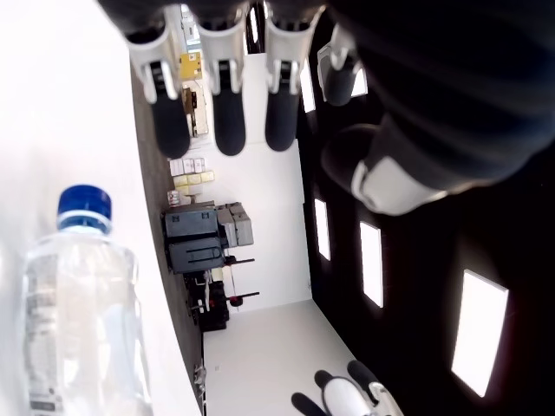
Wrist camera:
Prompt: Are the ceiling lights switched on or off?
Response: Switched on

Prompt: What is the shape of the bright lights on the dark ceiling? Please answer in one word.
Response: Rectangular

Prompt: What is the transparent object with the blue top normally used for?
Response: It is normally used for holding drinking water or another beverage.

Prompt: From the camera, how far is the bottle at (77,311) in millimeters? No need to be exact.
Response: Somewhere near 114 mm.

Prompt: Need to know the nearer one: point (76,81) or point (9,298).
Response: Point (9,298) is closest.

